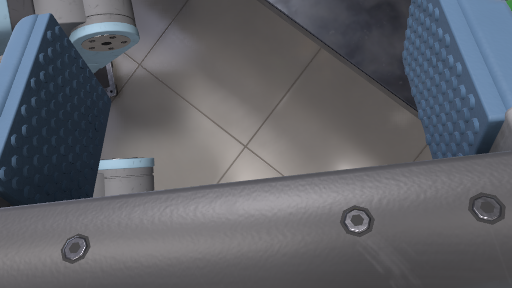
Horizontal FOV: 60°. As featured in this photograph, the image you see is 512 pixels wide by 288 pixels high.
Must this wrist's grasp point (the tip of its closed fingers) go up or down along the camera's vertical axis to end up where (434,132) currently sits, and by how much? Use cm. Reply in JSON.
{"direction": "down", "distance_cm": 2.8}

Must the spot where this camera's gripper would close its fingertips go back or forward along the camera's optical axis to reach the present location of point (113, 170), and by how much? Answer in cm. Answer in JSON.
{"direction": "forward", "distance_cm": 66.6}

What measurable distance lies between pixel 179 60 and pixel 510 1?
104.2cm

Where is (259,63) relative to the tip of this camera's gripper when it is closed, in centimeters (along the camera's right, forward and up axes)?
(1.5, 115.7, 20.4)

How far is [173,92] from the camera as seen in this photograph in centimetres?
130.6

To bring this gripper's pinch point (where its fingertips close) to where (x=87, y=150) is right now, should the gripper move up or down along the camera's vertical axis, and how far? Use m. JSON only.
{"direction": "down", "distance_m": 0.033}

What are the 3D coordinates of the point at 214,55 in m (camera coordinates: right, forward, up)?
(-0.122, 1.297, 0.261)

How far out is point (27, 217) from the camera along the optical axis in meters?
0.073

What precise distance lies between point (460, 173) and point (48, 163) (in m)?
0.092

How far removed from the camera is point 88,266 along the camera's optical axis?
2.62 inches

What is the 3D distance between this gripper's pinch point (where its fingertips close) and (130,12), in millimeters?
797

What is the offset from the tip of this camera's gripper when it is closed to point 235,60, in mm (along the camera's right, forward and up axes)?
(-55, 1164, 214)

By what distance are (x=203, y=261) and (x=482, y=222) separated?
0.129ft

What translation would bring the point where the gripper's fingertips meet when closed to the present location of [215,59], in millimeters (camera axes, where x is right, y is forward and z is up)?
(-115, 1169, 218)

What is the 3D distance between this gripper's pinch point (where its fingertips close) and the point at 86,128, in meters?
0.052

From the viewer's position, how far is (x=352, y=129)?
1.255 meters

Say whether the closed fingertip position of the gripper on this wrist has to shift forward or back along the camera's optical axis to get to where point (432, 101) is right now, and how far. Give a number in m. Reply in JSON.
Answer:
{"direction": "back", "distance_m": 0.018}

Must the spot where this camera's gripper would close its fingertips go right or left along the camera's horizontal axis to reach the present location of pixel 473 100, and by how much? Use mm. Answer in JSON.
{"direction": "right", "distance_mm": 45}

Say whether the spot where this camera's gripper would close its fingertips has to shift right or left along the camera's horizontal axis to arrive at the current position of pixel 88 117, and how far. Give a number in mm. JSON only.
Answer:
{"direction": "left", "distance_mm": 45}

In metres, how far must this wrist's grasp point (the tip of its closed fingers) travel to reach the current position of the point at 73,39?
0.786
